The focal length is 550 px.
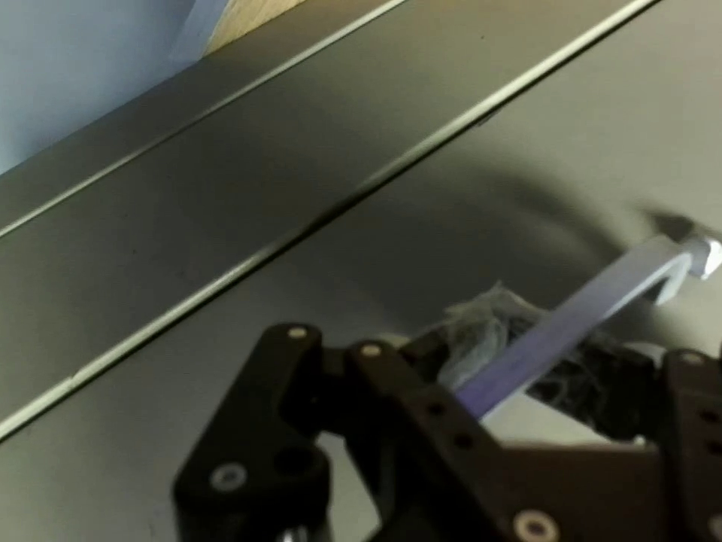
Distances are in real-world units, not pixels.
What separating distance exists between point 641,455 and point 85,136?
0.258 m

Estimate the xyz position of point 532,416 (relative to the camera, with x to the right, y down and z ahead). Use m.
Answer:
(0.049, 0.041, 0.155)

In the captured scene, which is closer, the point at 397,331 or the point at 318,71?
the point at 397,331

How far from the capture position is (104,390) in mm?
187

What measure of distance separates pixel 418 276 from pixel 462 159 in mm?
54

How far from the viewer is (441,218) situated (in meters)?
0.198

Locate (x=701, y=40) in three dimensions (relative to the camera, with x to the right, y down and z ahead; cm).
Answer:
(14.0, -9.5, 22.2)

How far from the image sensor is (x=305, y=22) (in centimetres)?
27.5

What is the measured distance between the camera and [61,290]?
21.1 centimetres

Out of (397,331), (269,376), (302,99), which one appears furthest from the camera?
(302,99)

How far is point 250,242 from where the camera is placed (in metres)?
0.207

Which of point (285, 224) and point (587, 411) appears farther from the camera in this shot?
point (285, 224)

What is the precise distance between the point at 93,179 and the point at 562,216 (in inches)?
7.61

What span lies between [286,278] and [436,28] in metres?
0.143

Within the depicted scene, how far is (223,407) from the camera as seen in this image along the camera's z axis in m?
0.101

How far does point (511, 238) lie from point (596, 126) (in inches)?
2.42

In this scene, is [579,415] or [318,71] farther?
[318,71]

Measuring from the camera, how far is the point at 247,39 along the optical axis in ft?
0.908

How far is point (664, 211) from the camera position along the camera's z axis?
0.600 feet

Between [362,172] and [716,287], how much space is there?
128 mm

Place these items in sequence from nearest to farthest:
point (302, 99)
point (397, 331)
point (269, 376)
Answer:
point (269, 376) → point (397, 331) → point (302, 99)

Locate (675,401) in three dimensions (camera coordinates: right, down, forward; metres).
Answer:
(0.055, 0.023, 0.094)

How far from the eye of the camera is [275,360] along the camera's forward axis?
0.386 ft
